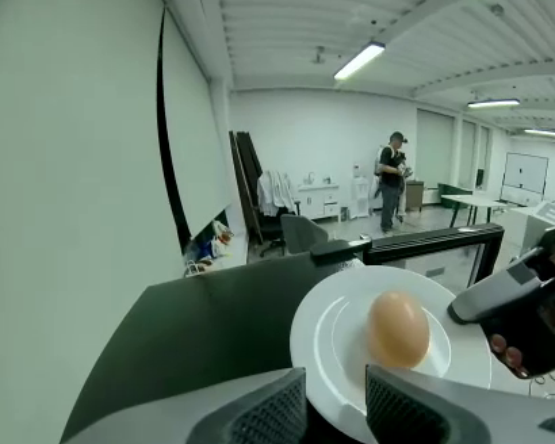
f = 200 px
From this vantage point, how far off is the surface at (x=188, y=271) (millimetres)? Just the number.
1452
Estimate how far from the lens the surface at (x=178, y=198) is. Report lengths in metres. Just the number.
1.491
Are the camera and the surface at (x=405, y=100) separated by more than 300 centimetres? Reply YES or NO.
YES
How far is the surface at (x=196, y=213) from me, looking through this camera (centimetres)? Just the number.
176.9
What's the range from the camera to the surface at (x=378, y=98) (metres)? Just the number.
4.069
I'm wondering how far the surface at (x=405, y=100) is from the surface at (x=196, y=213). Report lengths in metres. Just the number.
5.128
